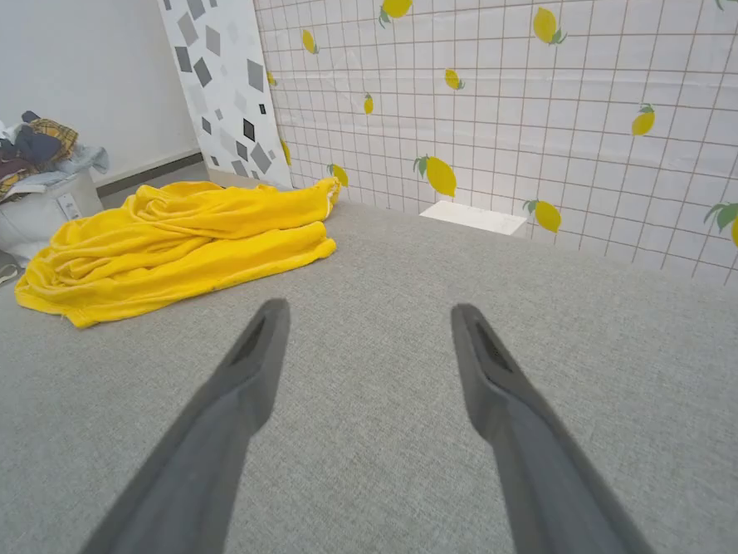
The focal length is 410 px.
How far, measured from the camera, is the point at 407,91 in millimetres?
919

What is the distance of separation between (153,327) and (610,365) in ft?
1.02

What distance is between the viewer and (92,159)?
4.278ft

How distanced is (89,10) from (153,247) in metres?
1.76

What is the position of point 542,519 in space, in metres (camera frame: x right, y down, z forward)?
(0.026, 0.036, 0.061)

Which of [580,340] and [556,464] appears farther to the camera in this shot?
[580,340]

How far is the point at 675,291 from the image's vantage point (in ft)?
0.96

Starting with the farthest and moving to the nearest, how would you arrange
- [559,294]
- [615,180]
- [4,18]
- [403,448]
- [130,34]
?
1. [130,34]
2. [4,18]
3. [615,180]
4. [559,294]
5. [403,448]

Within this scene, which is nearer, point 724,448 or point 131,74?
point 724,448

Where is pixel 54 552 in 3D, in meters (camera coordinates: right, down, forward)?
(-0.149, 0.131, 0.182)

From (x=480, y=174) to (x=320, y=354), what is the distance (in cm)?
75.2

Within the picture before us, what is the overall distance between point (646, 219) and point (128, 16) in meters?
1.96

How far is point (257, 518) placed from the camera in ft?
0.60

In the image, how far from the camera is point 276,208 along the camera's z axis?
39.6 centimetres

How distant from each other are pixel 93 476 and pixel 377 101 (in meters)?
0.95

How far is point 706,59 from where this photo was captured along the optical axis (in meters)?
0.59

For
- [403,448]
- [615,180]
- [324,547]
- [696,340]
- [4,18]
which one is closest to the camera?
[324,547]

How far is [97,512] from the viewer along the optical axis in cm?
19.4

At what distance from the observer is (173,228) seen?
1.202ft

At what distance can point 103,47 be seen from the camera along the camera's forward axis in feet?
5.17

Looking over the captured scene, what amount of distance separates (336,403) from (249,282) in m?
0.16

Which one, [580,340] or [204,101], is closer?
[580,340]

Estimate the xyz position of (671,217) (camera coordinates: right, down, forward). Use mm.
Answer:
(524, -104, 716)
